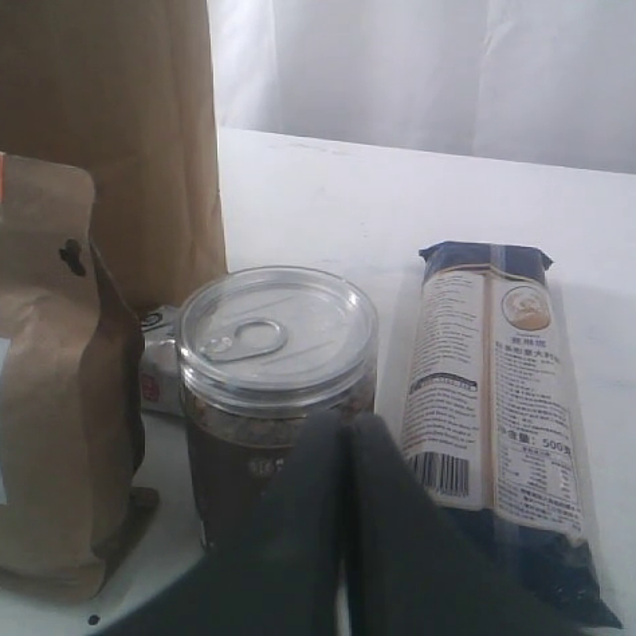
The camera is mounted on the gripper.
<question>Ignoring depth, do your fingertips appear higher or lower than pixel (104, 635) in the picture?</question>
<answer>Higher.</answer>
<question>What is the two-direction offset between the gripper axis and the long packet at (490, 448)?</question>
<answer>Right by 7.3 centimeters / down by 11.8 centimeters.</answer>
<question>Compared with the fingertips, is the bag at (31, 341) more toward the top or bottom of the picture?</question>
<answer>Top.</answer>
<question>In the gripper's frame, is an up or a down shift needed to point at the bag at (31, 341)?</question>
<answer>Down.</answer>
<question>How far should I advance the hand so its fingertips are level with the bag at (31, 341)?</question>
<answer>12.1 centimeters.</answer>
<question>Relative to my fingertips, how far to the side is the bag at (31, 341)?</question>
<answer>Left by 11.4 centimeters.</answer>
